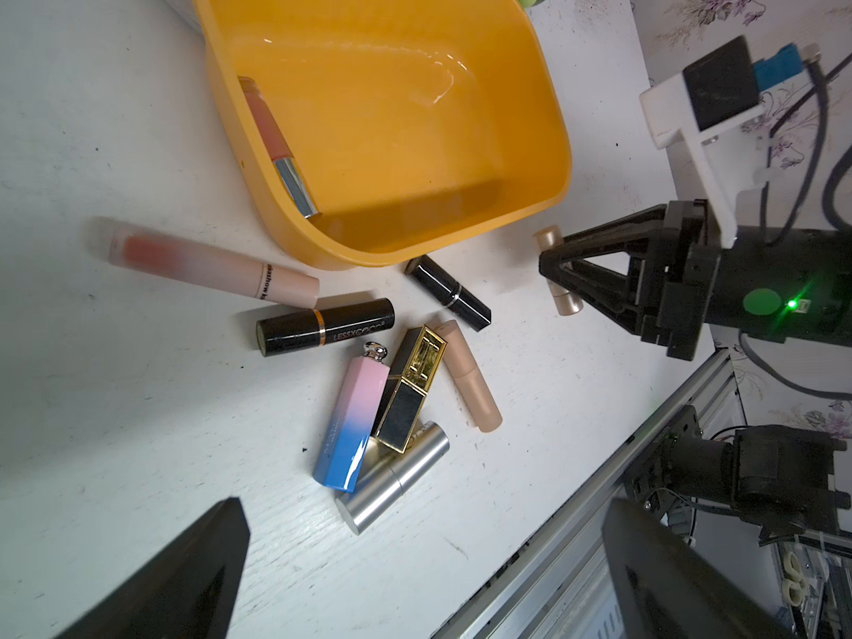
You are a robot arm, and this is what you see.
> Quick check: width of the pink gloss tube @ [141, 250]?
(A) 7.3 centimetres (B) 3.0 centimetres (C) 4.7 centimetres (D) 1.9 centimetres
D
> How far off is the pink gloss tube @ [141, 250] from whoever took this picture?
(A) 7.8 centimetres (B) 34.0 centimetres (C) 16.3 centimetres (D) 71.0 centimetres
C
